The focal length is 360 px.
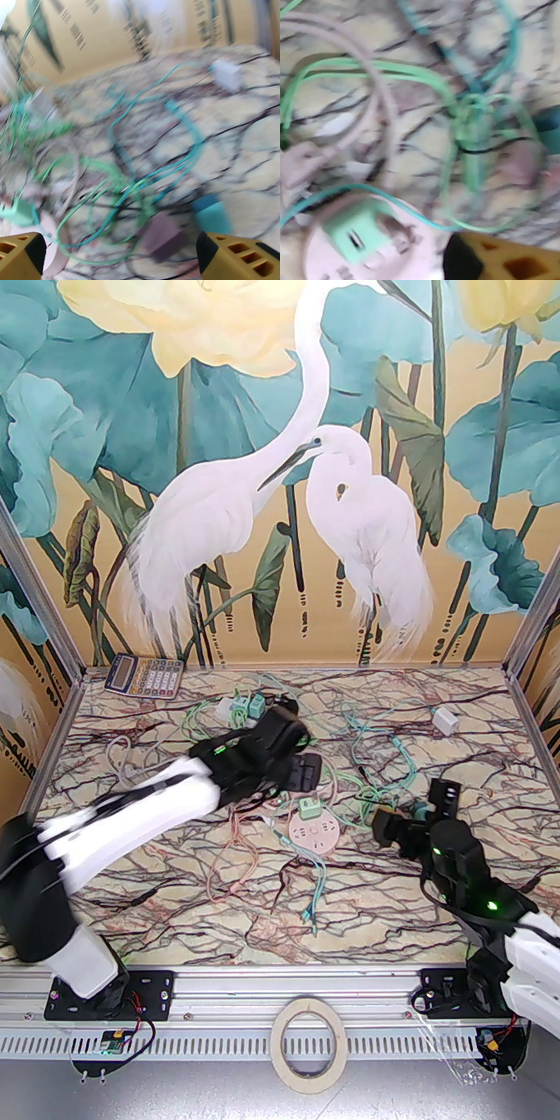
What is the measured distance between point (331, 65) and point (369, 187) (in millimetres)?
105

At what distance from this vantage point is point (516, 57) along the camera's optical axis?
1.188ft

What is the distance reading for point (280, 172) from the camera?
9.64 inches

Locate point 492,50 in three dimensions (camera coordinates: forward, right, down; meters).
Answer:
(0.350, 0.078, -0.087)

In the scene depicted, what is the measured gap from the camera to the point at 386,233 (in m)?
0.204

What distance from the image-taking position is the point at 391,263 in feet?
0.838

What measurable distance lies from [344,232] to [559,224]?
0.277 meters

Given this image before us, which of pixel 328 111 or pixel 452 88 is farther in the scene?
pixel 452 88

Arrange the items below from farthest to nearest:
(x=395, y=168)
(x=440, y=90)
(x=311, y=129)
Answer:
1. (x=440, y=90)
2. (x=395, y=168)
3. (x=311, y=129)

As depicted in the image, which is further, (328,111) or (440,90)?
(440,90)

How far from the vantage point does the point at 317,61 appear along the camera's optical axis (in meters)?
0.274

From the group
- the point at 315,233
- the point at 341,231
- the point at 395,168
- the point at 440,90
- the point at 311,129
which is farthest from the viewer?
the point at 440,90

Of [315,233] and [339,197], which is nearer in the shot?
[315,233]

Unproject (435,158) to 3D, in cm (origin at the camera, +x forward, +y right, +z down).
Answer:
(30.9, 1.4, 1.6)

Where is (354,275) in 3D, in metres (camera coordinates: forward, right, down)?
(0.243, -0.042, 0.101)

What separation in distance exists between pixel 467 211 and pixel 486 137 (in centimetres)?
7.1

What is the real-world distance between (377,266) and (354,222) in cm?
7.0

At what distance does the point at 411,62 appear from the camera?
1.013ft

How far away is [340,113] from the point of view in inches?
10.92

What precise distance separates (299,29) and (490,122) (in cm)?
19.7

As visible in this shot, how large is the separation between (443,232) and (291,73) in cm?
19.0

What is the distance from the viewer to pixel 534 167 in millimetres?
359

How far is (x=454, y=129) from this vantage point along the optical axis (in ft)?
1.051
